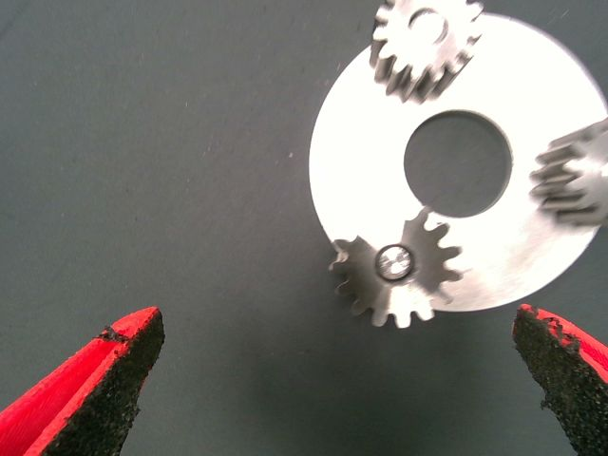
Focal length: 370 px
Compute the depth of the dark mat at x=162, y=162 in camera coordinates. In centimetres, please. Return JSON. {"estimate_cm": 19.4}
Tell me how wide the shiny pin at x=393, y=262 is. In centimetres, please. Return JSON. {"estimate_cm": 1.6}
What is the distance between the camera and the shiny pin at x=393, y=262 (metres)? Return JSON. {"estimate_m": 0.151}
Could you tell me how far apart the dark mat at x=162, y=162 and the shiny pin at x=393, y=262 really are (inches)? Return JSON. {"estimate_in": 5.1}
